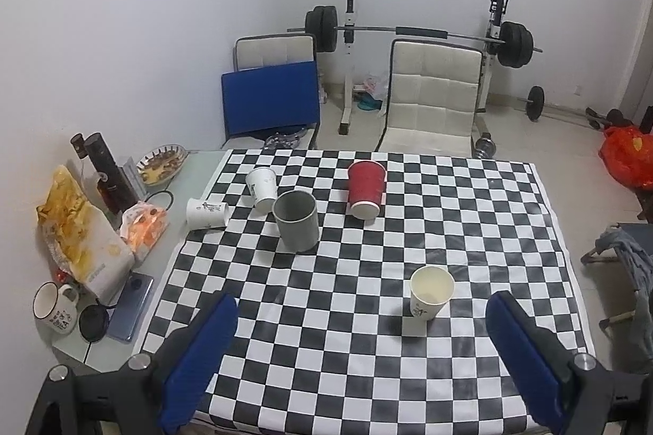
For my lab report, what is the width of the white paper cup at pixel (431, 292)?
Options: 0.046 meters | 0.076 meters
0.076 meters
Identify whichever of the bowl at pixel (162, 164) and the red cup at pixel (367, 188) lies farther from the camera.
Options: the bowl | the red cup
the bowl
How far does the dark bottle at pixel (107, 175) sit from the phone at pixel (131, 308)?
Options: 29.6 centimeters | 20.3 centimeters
29.6 centimeters
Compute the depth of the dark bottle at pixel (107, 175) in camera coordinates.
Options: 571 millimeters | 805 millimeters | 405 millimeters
571 millimeters
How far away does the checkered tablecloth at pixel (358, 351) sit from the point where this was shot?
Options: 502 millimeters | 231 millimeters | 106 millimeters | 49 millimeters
502 millimeters
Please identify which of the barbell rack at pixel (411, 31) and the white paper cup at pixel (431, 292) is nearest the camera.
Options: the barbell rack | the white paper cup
the white paper cup
